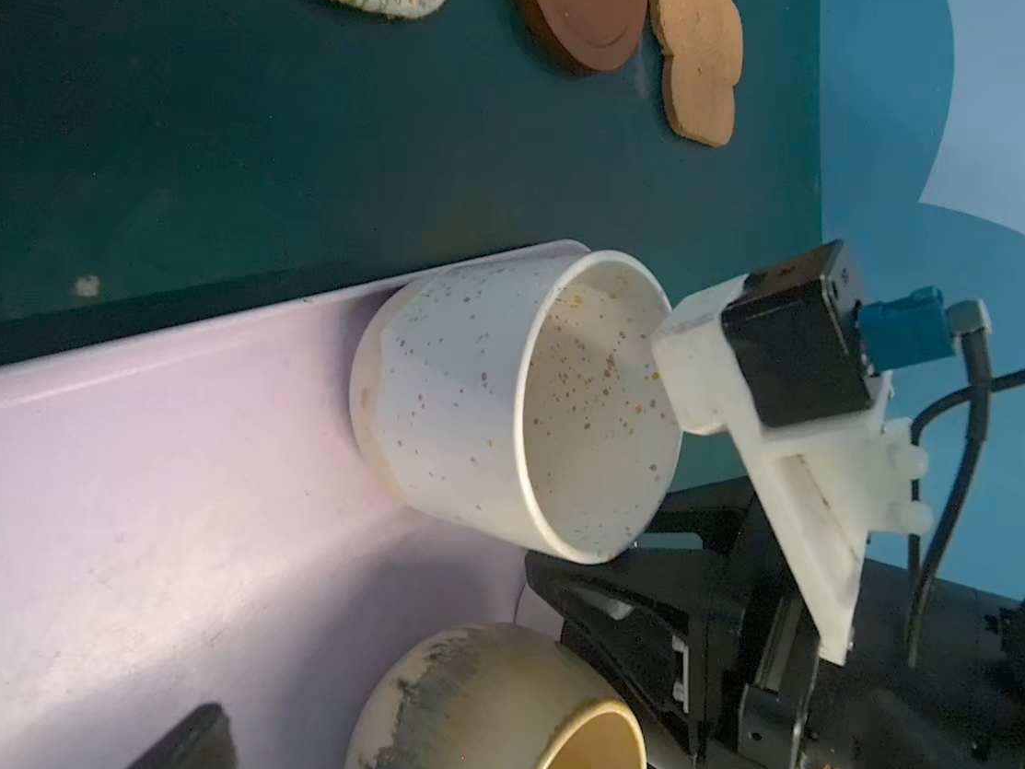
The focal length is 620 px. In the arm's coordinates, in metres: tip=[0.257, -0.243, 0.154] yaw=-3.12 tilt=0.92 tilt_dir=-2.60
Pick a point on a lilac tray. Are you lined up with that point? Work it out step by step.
Lilac tray: pixel (53, 525)
Going straight down, the gripper lands at: (181, 533)
Gap right in the picture ≈ -0.031 m
Gap up in the picture ≈ 0.010 m
Picture right, in the arm's axes = (cos(yaw), sin(yaw)) = (cos(-3.12), sin(-3.12)) = (-1.000, -0.022)
Picture up, in the arm's axes = (-sin(yaw), cos(yaw)) = (0.022, -1.000)
Move = gap right · picture right + gap up · picture up = -0.031 · (-1.000, -0.022) + 0.010 · (0.022, -1.000) = (0.031, -0.009) m
Goal = tip + move = (0.257, -0.243) + (0.031, -0.009) = (0.288, -0.252) m
Length of the move = √(0.031² + (-0.009)²) = 0.032 m
Lined up (within 0.02 m)? 0.032 ≥ 0.02, so no
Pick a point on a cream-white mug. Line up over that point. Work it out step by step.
Cream-white mug: pixel (465, 410)
Going straight down, the gripper lands at: (181, 533)
Gap right in the picture ≈ 0.051 m
Gap up in the picture ≈ 0.035 m
Picture right, in the arm's axes = (cos(yaw), sin(yaw)) = (cos(-3.12), sin(-3.12)) = (-1.000, -0.022)
Picture up, in the arm's axes = (-sin(yaw), cos(yaw)) = (0.022, -1.000)
Move = gap right · picture right + gap up · picture up = 0.051 · (-1.000, -0.022) + 0.035 · (0.022, -1.000) = (-0.050, -0.036) m
Goal = tip + move = (0.257, -0.243) + (-0.050, -0.036) = (0.207, -0.279) m
Length of the move = √((-0.050)² + (-0.036)²) = 0.062 m
Already lined up (within 0.02 m)? 0.062 ≥ 0.02, so no
